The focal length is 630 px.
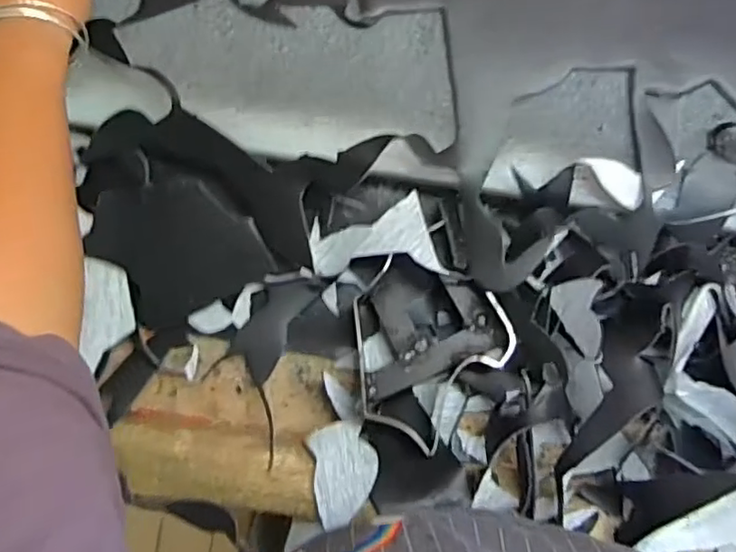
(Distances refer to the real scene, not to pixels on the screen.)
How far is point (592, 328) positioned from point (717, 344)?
0.109 metres

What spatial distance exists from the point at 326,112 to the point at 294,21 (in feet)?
0.231

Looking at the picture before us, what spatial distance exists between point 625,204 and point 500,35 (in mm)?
148

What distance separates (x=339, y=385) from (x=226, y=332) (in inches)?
3.58

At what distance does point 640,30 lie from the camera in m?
0.428

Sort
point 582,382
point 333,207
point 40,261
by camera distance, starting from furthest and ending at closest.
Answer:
point 333,207 → point 582,382 → point 40,261

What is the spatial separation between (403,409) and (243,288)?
0.143 m

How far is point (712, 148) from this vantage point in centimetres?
43.0

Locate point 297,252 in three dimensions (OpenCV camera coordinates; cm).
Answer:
(-5.0, -1.8, 44.9)

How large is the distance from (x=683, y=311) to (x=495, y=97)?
20.5 centimetres

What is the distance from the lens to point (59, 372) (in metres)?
0.295

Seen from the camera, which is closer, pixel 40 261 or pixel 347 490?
pixel 40 261

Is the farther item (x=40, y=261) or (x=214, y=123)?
(x=214, y=123)

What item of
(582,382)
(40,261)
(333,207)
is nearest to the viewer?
(40,261)

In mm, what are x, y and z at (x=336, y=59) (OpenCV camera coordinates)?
(-23, -156, 435)

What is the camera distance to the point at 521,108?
43.3cm

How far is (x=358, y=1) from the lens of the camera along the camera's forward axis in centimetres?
43.2

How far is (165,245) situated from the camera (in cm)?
45.3

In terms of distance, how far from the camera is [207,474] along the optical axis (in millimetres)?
424

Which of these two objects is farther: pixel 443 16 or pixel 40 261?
pixel 443 16

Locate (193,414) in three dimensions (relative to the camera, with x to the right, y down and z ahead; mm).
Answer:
(-123, 96, 460)

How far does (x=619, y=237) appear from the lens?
17.19 inches

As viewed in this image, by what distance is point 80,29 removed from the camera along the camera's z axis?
1.293 feet
